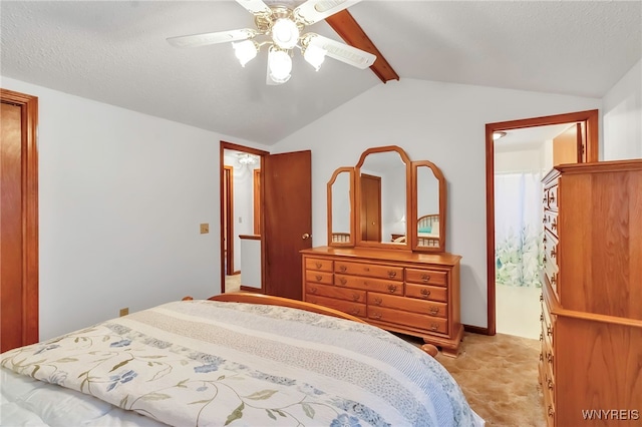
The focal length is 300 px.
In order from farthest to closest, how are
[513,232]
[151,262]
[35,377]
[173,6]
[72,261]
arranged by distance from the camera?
[513,232]
[151,262]
[72,261]
[173,6]
[35,377]

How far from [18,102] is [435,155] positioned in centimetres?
332

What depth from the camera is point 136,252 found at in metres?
2.59

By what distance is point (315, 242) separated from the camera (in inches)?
145

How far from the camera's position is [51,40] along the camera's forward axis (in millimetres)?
1707

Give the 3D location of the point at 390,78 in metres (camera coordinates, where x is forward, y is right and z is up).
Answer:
(3.06, 0.72, 1.40)

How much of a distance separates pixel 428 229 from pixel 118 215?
2800mm

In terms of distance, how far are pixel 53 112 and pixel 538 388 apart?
3.85 meters

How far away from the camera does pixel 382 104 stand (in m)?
3.22

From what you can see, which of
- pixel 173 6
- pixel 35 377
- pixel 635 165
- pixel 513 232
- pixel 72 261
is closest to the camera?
pixel 35 377

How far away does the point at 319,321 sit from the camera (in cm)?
132

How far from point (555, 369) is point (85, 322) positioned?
3.02m

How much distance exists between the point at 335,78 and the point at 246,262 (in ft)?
9.54

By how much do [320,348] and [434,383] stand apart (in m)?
0.40

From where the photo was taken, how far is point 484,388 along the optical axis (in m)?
1.98

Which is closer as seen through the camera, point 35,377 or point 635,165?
point 35,377

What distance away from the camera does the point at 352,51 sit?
1.64 metres

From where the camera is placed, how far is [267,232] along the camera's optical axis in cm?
398

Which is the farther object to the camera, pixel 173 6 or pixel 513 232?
pixel 513 232

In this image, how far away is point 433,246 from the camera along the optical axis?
2.91 m

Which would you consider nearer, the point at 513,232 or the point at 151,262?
the point at 151,262

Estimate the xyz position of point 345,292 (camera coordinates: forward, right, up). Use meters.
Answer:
(2.82, 0.23, -0.75)

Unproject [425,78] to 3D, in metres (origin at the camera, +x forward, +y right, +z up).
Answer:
(2.93, 1.04, 1.34)
